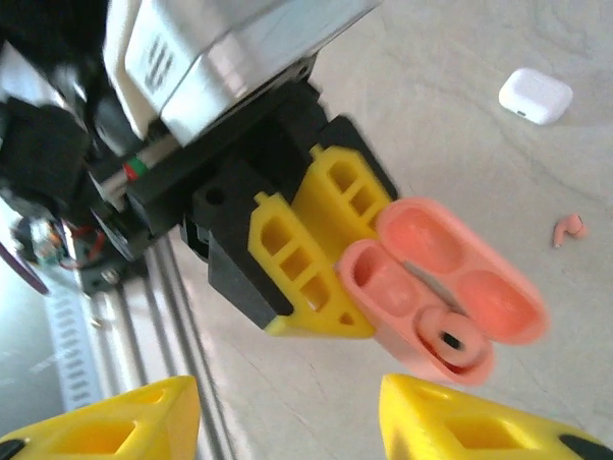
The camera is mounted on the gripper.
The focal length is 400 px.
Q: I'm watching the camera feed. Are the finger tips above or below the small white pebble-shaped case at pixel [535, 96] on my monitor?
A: below
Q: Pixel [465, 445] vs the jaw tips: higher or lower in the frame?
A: lower
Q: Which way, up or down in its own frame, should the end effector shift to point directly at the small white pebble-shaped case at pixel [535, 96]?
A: up
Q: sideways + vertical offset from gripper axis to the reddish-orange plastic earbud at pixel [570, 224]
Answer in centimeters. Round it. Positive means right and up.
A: (25, -7)
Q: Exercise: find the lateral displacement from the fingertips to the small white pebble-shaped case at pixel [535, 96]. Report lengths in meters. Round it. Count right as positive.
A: 0.24
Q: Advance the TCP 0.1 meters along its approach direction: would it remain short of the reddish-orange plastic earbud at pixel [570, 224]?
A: yes
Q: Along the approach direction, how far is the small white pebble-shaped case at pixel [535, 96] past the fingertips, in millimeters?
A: 333
